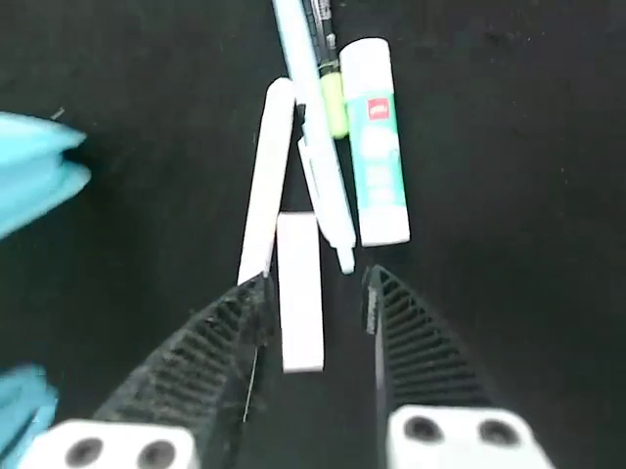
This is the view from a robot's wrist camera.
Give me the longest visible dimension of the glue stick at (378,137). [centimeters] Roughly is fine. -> 8 cm end to end.
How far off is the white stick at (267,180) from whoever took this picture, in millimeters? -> The depth is 191 mm.
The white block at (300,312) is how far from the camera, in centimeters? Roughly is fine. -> Its depth is about 18 cm.
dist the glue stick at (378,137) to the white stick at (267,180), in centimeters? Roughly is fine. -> 5 cm
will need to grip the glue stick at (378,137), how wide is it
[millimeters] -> 20 mm or so.
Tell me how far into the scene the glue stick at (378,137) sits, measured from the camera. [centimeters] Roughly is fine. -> 18 cm, roughly.
